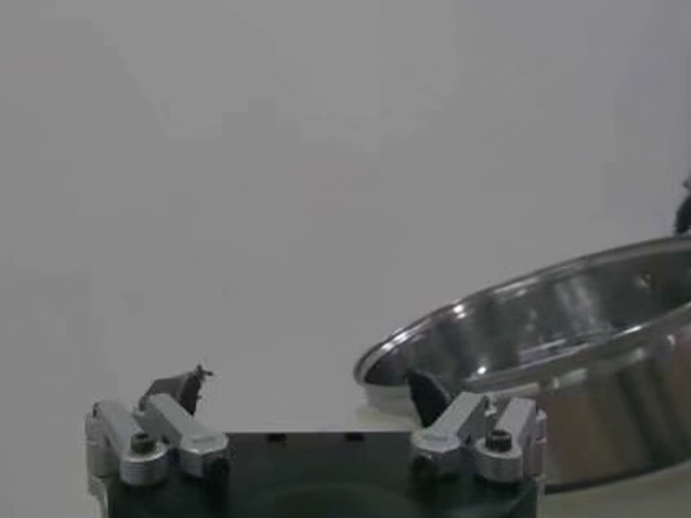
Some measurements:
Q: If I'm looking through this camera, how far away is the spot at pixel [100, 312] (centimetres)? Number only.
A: 64.9
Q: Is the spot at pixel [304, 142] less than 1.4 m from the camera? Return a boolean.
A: true
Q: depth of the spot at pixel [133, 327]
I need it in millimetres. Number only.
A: 659
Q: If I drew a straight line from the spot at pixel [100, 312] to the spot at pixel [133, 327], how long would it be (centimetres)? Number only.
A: 4.5
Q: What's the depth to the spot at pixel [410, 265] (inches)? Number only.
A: 30.9
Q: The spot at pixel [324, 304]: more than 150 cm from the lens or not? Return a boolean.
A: false
